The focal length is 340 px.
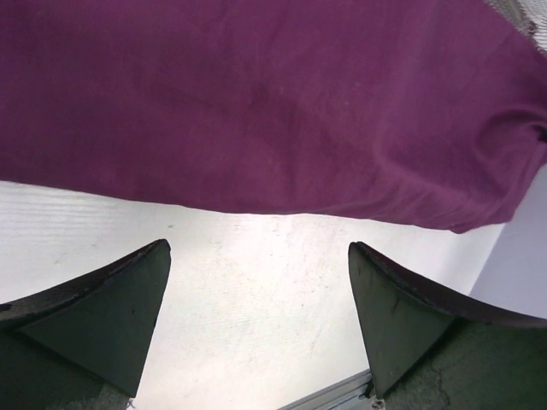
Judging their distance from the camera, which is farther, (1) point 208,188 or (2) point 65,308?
(1) point 208,188

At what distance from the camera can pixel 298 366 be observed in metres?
0.444

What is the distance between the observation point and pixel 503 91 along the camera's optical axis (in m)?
0.390

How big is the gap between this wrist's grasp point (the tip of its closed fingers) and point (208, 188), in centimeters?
9.4

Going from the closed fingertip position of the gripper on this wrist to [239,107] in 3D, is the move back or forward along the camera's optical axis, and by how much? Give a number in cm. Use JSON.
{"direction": "forward", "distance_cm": 7.1}

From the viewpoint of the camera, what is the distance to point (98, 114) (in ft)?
0.608

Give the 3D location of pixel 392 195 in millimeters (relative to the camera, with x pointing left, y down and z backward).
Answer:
(-102, -12, -282)

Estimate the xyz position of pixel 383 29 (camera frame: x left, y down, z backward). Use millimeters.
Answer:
(-72, -116, -215)

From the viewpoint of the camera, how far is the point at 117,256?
232mm

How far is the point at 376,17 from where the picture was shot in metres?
0.212

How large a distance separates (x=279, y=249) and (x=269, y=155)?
0.120m

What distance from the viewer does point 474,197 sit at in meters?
0.380

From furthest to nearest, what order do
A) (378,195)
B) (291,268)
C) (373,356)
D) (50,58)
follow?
(291,268), (378,195), (50,58), (373,356)

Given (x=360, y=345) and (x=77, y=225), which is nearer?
(x=77, y=225)

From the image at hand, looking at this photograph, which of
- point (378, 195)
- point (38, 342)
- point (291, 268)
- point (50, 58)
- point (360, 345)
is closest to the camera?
point (38, 342)

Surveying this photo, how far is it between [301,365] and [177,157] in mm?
351

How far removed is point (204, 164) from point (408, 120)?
7.44 inches

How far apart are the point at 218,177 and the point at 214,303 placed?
0.433ft

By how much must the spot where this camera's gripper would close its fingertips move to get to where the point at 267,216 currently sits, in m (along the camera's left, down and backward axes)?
(-0.002, -0.010, -0.153)

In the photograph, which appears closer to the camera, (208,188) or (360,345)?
(208,188)

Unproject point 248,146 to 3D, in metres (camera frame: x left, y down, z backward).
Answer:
(0.016, -0.043, -0.233)

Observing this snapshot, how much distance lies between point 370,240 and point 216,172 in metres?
0.266

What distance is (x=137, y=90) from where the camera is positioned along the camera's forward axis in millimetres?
192

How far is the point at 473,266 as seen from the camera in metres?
0.738

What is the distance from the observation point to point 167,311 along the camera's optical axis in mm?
276

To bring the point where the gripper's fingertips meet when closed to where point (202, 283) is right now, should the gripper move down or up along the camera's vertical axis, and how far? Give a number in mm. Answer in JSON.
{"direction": "down", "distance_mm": 46}

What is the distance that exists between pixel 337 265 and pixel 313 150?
20.0 centimetres
